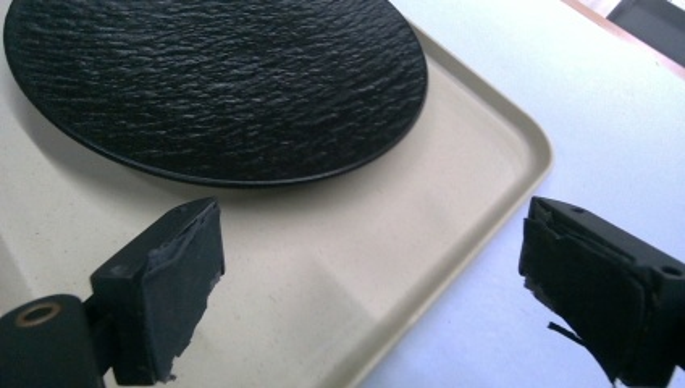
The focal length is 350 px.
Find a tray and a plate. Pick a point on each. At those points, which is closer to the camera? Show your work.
Tray: pixel (485, 186), depth ≈ 20.0 cm
Plate: pixel (218, 80), depth ≈ 17.6 cm
Comparison: 17.6 < 20.0
Answer: plate
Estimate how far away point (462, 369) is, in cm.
14.4
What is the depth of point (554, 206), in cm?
8.4
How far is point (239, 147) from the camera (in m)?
0.156
